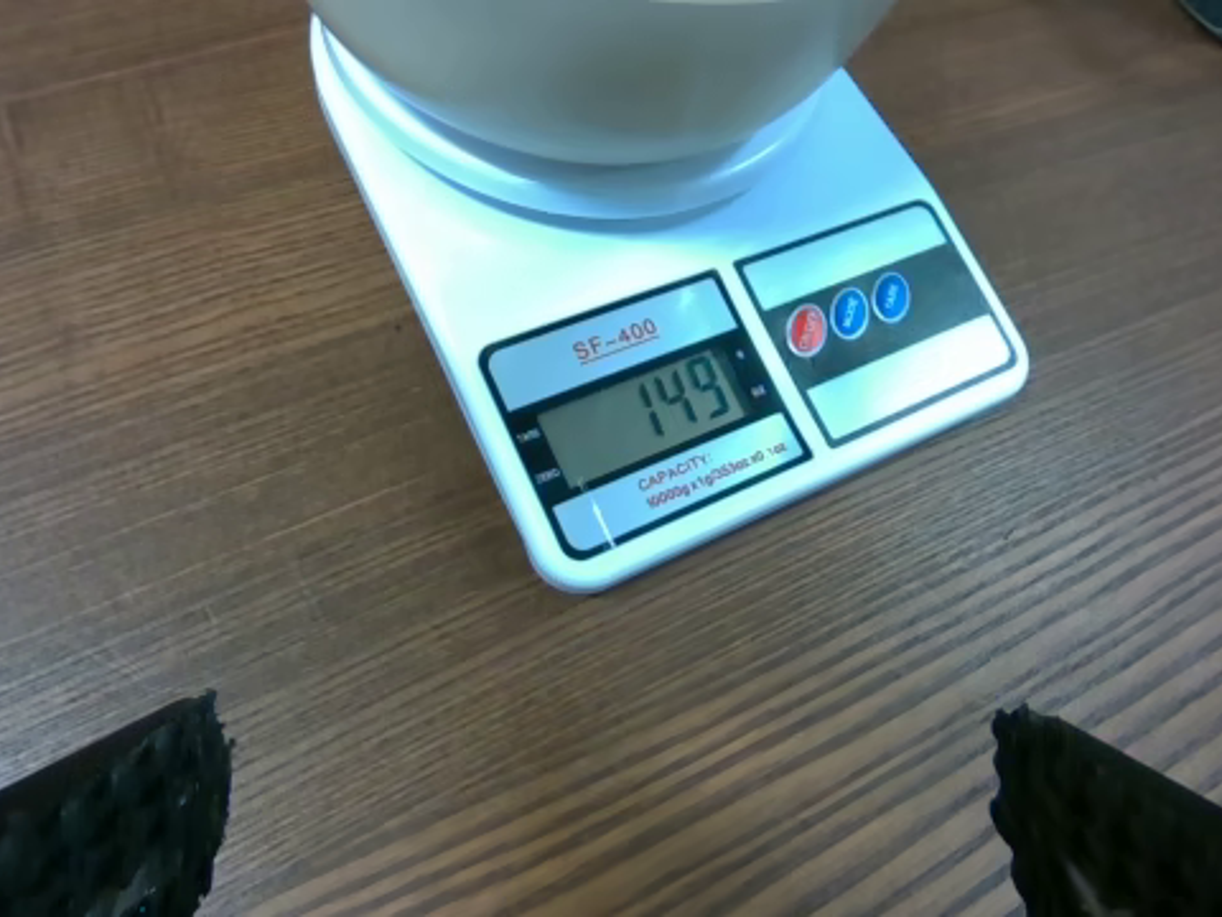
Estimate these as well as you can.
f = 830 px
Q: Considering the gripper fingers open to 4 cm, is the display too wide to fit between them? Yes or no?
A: No.
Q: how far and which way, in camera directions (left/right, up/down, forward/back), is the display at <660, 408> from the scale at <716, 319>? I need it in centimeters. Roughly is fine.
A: Left: 1 cm, down: 2 cm and back: 1 cm.
